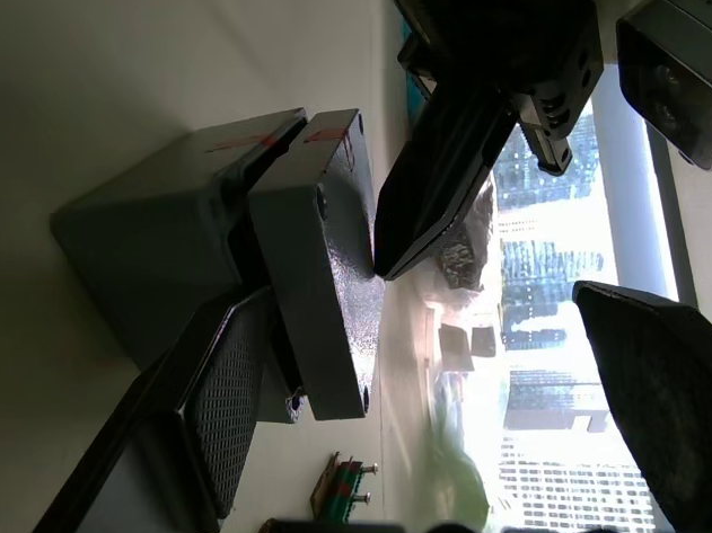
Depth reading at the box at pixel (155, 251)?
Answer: roughly 9.1 cm
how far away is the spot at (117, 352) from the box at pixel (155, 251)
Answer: roughly 3.9 cm
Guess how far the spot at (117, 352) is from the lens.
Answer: roughly 11.4 cm
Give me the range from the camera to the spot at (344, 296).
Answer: roughly 10.3 cm
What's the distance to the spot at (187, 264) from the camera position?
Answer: roughly 9.2 cm
